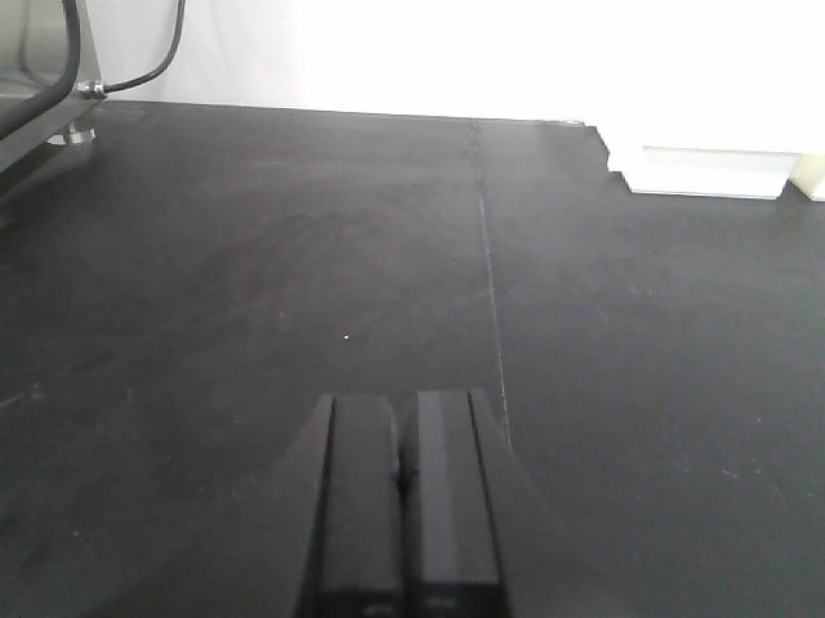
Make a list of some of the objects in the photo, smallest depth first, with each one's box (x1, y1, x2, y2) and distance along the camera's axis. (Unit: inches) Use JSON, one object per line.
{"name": "white plastic container", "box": [598, 126, 799, 200], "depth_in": 22.1}
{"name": "metal appliance", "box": [0, 0, 102, 173], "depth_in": 24.9}

